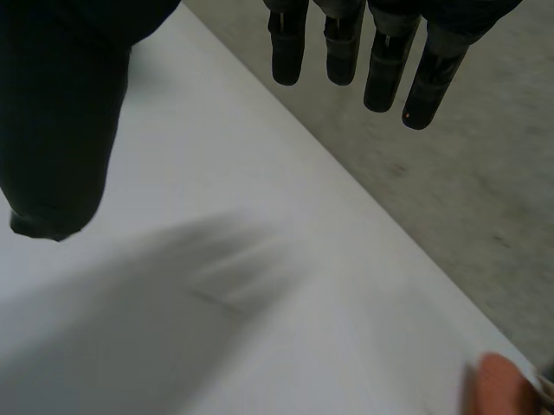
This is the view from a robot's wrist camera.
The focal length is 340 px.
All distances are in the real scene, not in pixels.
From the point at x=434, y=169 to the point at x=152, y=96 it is 0.489 m.
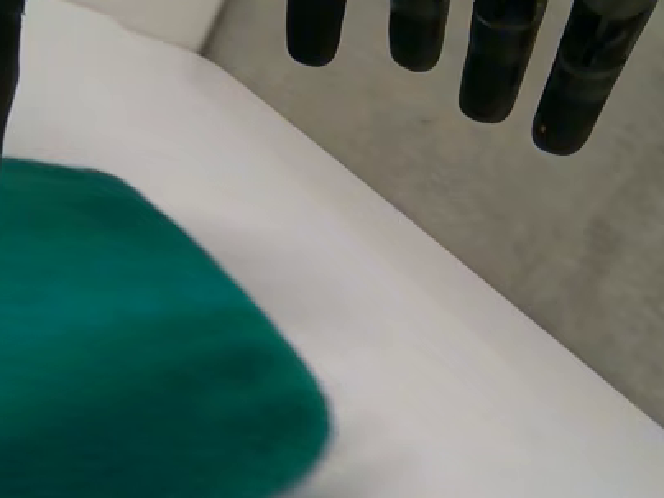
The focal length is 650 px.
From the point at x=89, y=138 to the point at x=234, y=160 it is 0.158 m.
